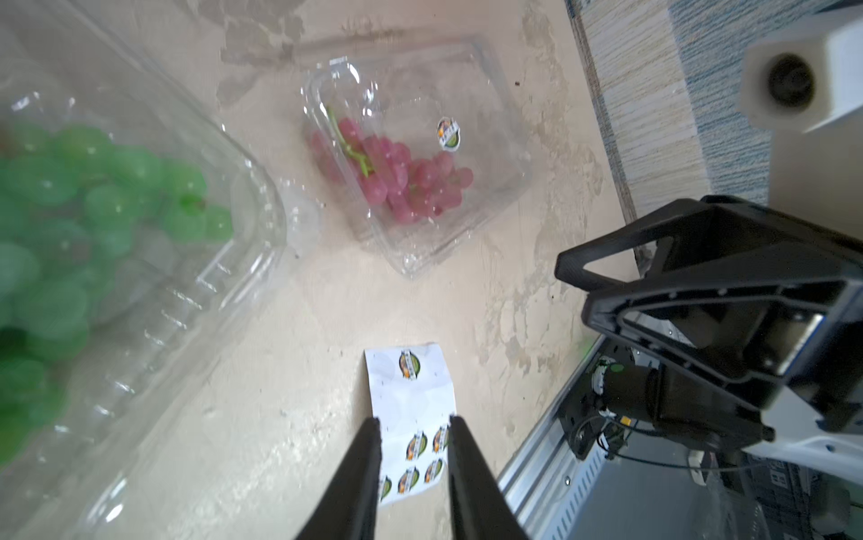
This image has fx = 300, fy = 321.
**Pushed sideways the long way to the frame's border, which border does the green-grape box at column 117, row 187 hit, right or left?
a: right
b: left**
a

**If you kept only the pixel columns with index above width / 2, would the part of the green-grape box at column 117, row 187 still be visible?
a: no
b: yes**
a

